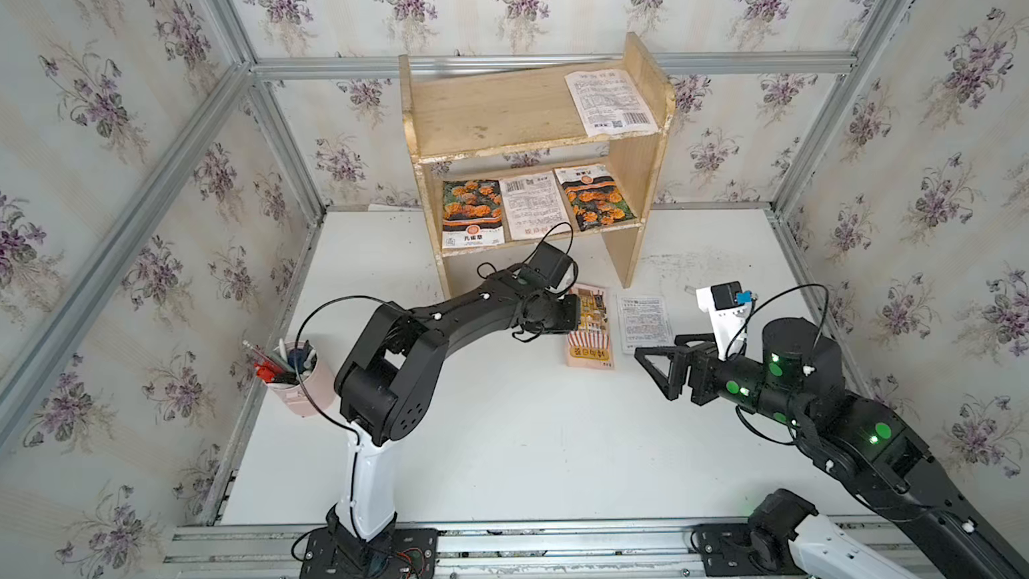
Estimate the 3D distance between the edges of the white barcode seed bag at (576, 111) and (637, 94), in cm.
11.1
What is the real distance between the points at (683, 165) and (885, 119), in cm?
40.4
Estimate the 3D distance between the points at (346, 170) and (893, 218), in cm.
116.5
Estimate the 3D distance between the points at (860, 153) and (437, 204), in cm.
87.3
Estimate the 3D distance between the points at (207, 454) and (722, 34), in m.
1.230
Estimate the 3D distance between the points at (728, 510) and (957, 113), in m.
0.750
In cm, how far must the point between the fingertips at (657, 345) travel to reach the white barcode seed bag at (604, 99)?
39.3
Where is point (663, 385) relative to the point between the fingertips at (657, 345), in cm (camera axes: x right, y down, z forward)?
-1.3, 3.3, -8.3
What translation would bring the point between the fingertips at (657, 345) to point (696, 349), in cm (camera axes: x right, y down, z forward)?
2.2, -1.3, -9.7
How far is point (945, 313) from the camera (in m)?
0.821
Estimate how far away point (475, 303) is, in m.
0.625
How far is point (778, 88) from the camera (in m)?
1.038
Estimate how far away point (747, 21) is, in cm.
93.3
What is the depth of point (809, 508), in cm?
65.5
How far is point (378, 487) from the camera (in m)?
0.599
